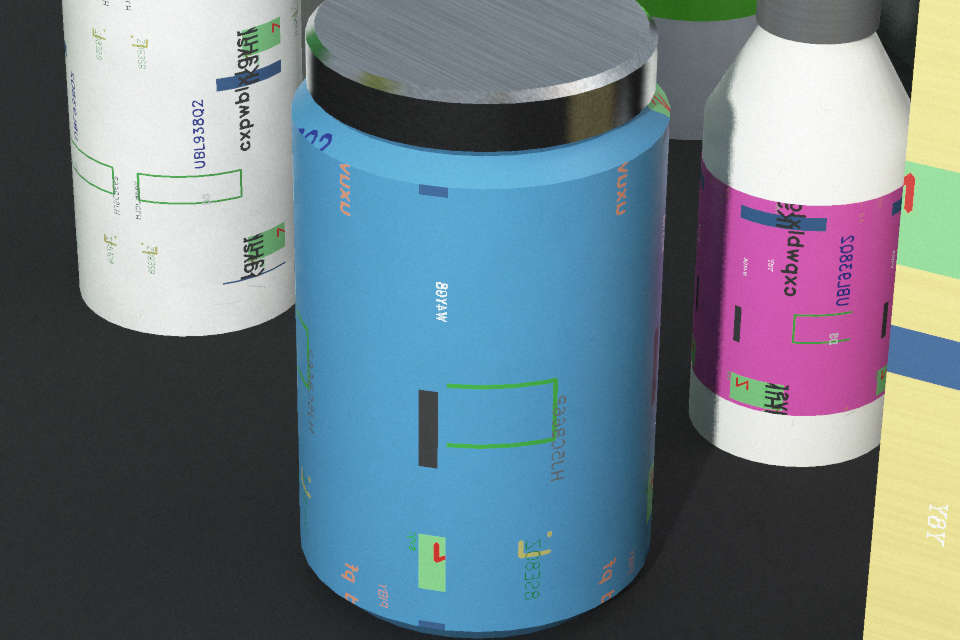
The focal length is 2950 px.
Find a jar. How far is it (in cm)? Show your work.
Position in the image: (478, 306)
Edges: (296, 319), (660, 319)
Size in pixels = 660 - 296 = 364 px
True size ~ 8.2 cm
Distance = focal length * true size / size in pixels = 2950 * 8.2 / 364 = 66.5 cm
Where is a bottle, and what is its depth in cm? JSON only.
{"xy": [799, 237], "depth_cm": 71.6}
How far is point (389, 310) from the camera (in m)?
0.637
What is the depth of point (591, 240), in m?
0.632
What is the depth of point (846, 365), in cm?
73.5
